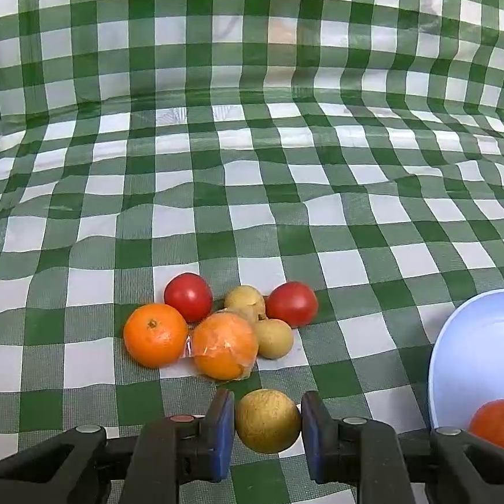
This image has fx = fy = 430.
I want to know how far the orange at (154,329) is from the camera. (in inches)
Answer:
Looks like 9.4 in.
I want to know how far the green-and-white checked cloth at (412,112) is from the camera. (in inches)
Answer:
Looks like 19.2 in.
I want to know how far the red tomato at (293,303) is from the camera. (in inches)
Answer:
Looks like 10.9 in.
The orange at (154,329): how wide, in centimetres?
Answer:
It measures about 3.8 cm.
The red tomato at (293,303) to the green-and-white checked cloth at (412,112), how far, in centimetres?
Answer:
Close to 35.5 cm.
